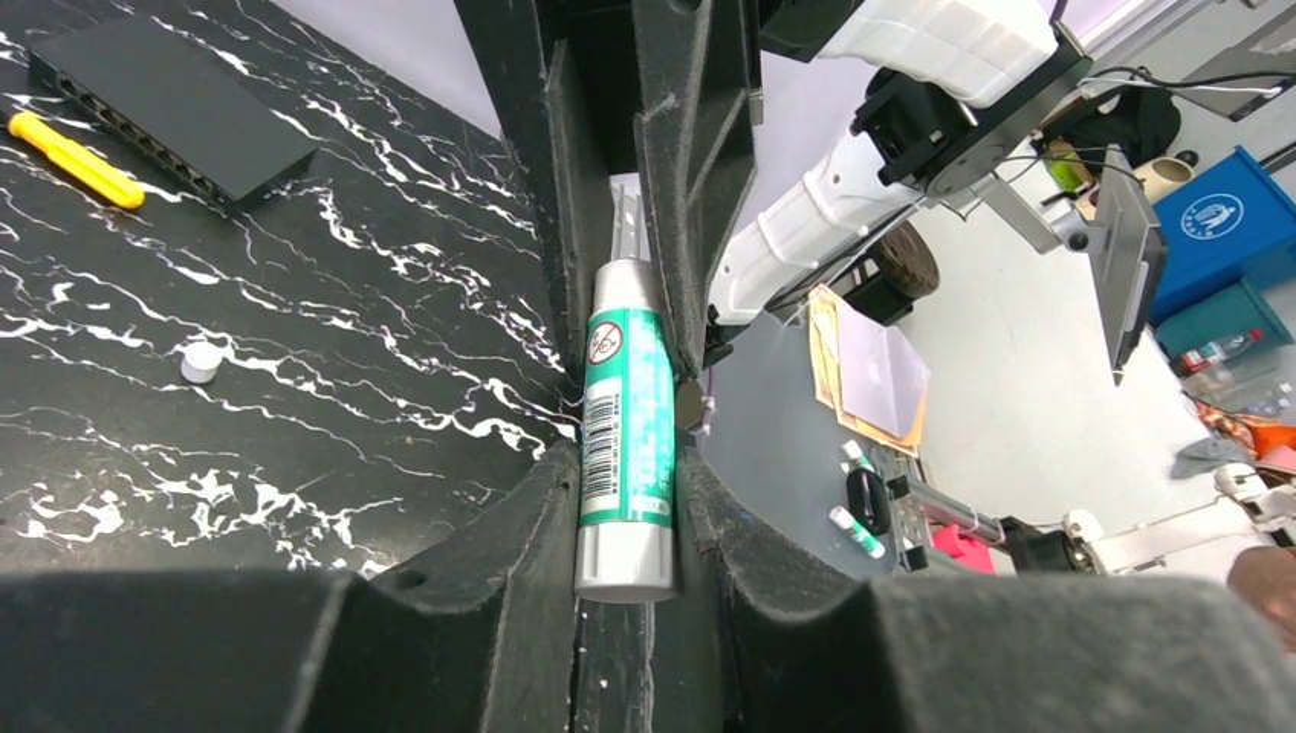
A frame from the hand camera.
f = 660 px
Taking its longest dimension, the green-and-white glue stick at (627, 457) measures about 7.5 cm.
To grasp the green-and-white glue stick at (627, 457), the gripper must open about 1.8 cm.
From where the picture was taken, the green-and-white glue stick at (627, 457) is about 12.7 cm away.
